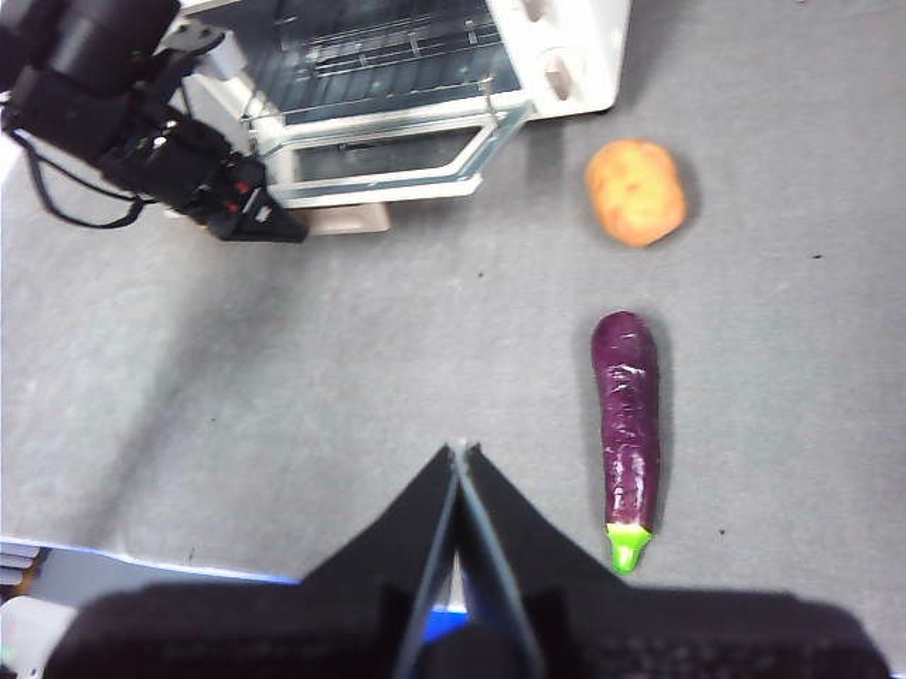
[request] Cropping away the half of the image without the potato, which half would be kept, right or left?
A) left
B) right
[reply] B) right
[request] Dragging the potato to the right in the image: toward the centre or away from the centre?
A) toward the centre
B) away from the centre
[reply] B) away from the centre
